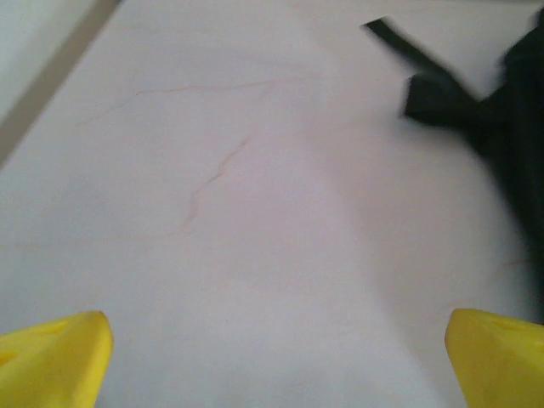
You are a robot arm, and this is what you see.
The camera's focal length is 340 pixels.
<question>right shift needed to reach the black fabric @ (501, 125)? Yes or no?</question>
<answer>Yes.</answer>
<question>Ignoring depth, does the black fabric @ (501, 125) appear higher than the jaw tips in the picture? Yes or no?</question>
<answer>Yes.</answer>
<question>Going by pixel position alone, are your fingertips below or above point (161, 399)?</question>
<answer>Above.</answer>
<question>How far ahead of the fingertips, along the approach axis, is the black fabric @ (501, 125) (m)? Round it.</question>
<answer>0.18 metres.</answer>
